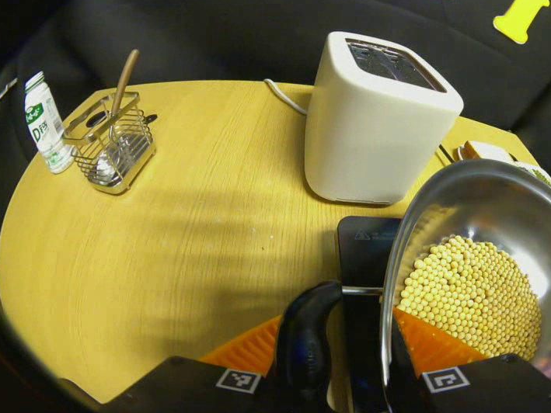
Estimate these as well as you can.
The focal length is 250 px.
What's the length of the vector from the worktop @ column 172, row 243 to the steel pot @ column 529, row 227?
1: 19 cm 2: 75 cm 3: 38 cm
3

Range to the white toaster @ column 374, row 126?
1: 13 cm 2: 9 cm 3: 19 cm
3

Find the distance between the surface at column 152, row 267 and the white toaster @ column 374, row 126.
1: 15 cm 2: 26 cm
2

Depth reading at the steel pot @ column 529, row 227?
1: 30 cm 2: 15 cm
2

What is the distance between the camera and the surface at column 494, row 203?
1: 10 cm 2: 16 cm 3: 3 cm 4: 6 cm
2

Camera distance of the surface at column 152, row 267?
1: 37 cm 2: 24 cm 3: 59 cm
2

